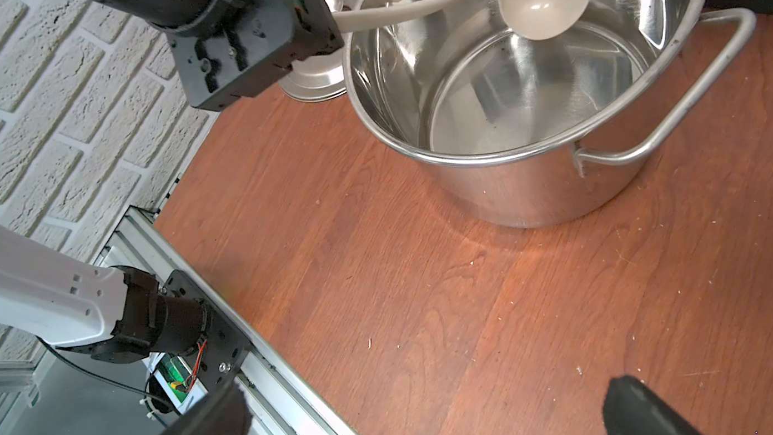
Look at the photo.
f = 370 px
The pot located at (520, 196) - right of the hand or not? (yes/no)
Yes.
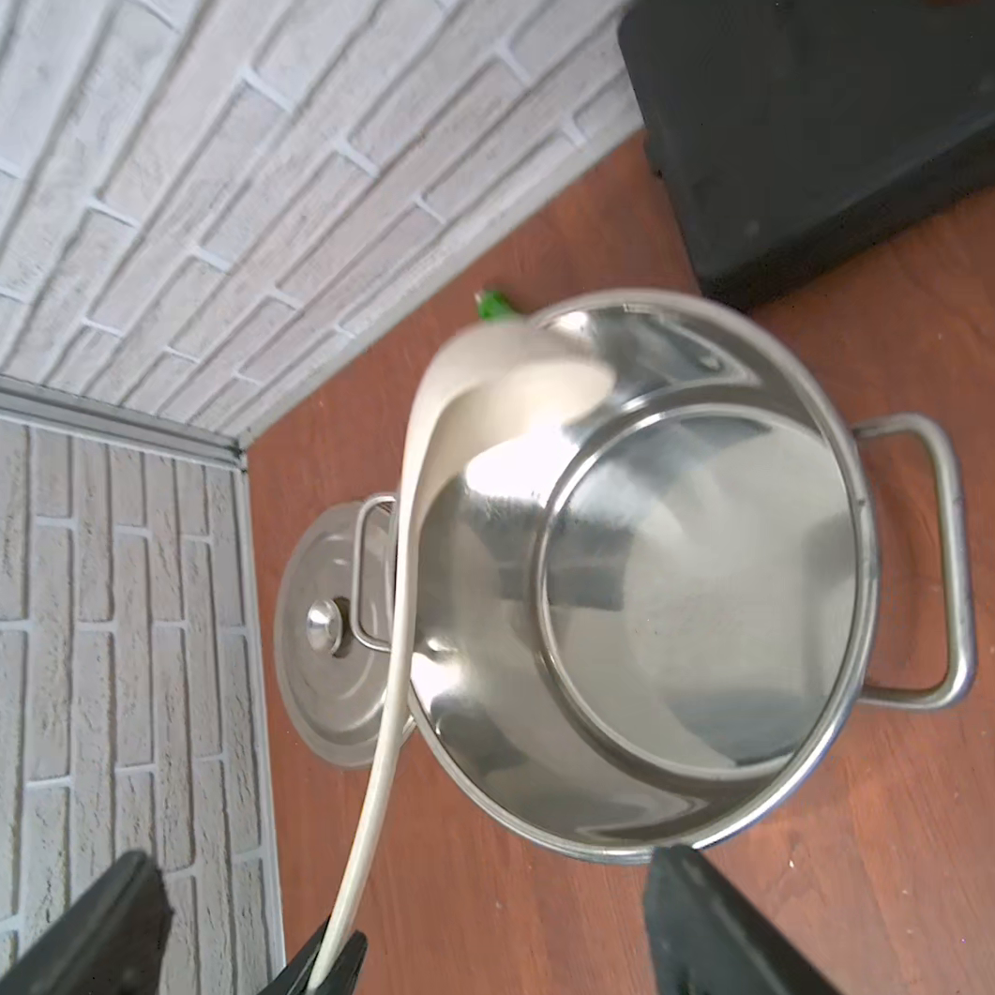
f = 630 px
The pot located at (514, 609) - right of the hand or not? (yes/no)
Yes.
